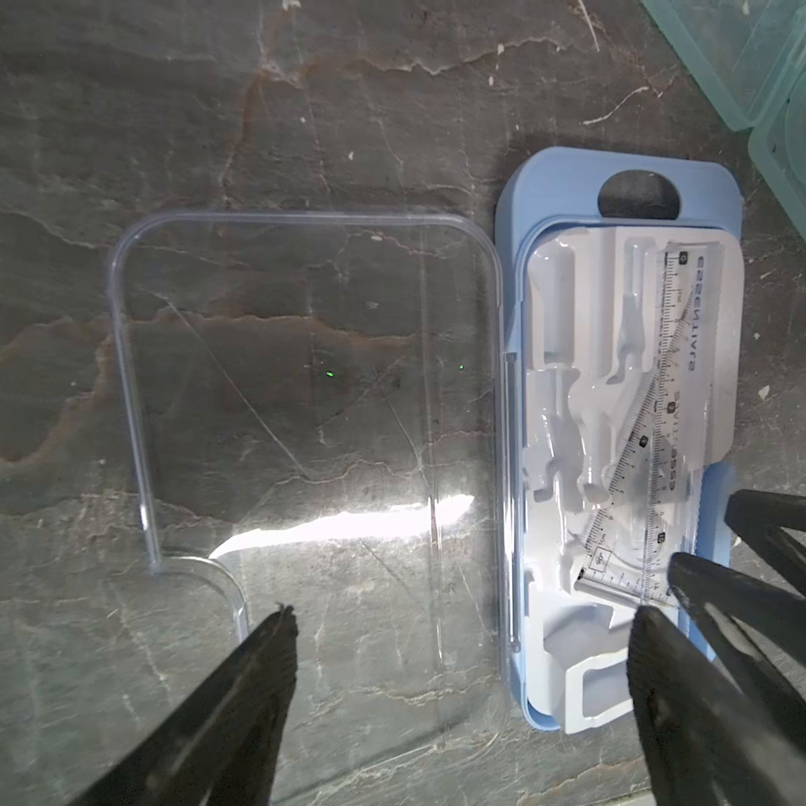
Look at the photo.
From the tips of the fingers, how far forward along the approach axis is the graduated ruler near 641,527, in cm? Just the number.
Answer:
7.2
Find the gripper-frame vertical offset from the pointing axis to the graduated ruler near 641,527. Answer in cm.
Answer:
down 3.7
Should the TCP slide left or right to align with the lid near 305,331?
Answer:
left
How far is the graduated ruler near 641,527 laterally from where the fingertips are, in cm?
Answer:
right 7.0
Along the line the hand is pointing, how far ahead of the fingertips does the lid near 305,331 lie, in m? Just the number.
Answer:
0.063
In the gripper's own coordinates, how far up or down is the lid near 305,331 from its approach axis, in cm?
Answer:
up 4.2
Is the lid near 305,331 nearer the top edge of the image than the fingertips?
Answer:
yes
